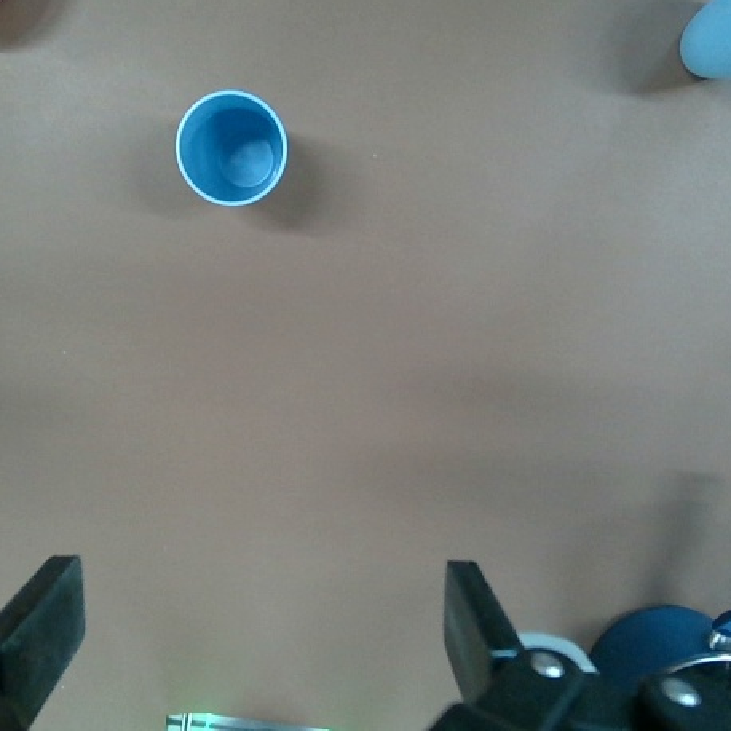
Shift needed to aim at the blue cup at (230, 139), excluding any forward motion?
5.4cm to the left; 19.7cm up
Ignoring left-right and up-down, how far ahead of the fingers along the gripper's pointing direction is the blue cup at (230, 139)?
39.2cm
